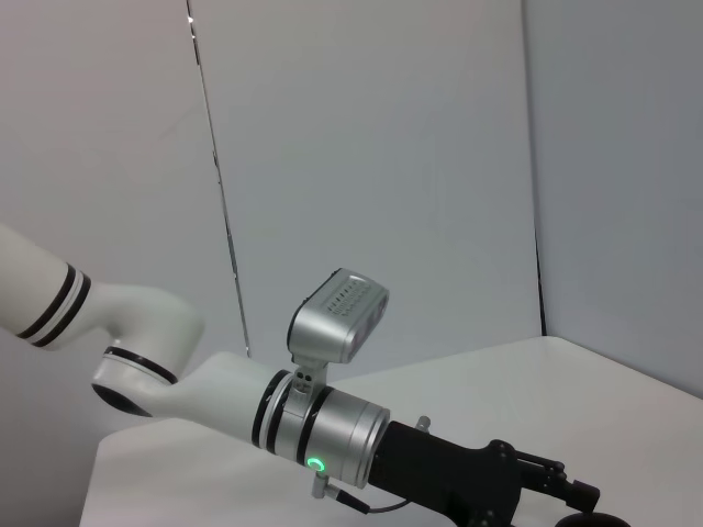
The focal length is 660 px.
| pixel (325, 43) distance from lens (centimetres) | 78.0 |
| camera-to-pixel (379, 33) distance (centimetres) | 79.7 |
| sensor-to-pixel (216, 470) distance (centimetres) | 65.3 |
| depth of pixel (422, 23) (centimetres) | 81.0 |
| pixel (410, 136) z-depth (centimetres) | 83.1 |
